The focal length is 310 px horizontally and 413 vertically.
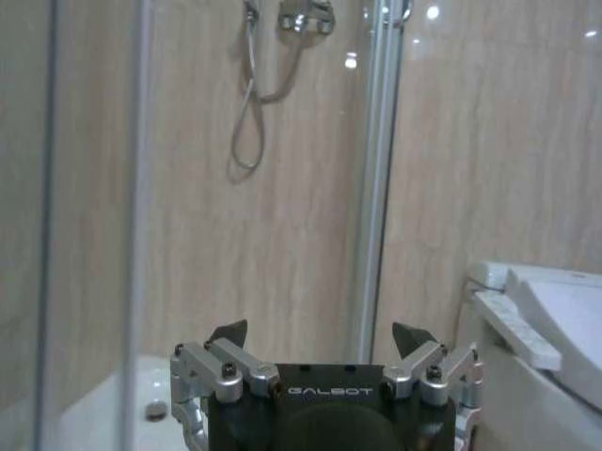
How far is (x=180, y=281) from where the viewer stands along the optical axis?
3.954 feet

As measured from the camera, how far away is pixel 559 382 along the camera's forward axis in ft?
2.404

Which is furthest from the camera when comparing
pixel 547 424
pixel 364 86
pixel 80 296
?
pixel 364 86

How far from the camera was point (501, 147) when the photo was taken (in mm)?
1176

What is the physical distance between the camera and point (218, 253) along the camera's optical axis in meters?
1.200

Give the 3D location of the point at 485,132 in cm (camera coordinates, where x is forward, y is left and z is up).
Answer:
(117.6, -68.1, 27.3)

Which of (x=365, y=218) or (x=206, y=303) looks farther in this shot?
(x=206, y=303)

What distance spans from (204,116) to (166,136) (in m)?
0.158

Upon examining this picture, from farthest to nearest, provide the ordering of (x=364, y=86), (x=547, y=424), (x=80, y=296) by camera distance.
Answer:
(x=364, y=86) → (x=80, y=296) → (x=547, y=424)

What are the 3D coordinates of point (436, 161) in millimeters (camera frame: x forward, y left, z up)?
(1180, -496, 193)

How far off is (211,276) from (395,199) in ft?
2.444

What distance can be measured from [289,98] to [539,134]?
0.957 metres

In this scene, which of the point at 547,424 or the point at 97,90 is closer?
the point at 547,424

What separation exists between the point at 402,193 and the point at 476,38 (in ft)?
1.697

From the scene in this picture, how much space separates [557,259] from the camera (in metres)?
1.176

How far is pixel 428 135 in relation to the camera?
1.179 m

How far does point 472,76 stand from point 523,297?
65.2 cm

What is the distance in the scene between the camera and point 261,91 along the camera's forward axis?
1.183m

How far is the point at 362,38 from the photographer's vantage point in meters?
1.176

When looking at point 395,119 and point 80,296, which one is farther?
point 80,296

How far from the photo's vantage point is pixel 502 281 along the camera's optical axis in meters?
0.978

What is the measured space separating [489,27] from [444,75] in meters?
0.215

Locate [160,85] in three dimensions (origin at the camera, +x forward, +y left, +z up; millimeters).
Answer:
(1188, 567, 416)
